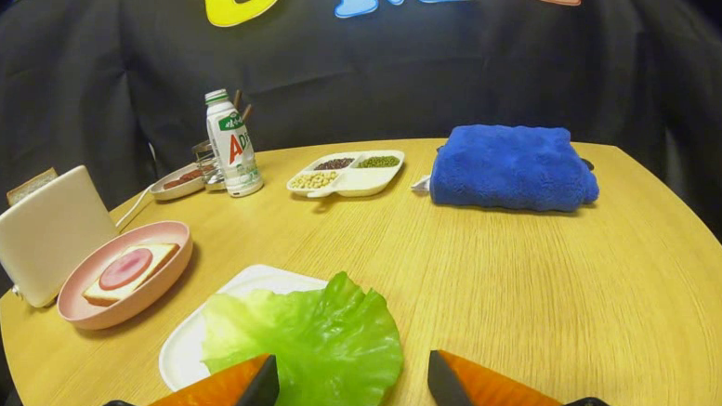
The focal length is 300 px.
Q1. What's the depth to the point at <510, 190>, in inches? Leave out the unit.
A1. 11.3

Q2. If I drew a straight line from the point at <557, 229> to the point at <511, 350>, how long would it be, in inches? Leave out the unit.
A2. 6.6

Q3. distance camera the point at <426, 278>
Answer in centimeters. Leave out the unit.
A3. 22.5

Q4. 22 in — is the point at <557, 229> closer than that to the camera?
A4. Yes

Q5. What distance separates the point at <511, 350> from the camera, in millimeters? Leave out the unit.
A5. 145

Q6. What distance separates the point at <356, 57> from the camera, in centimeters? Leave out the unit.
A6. 72.3

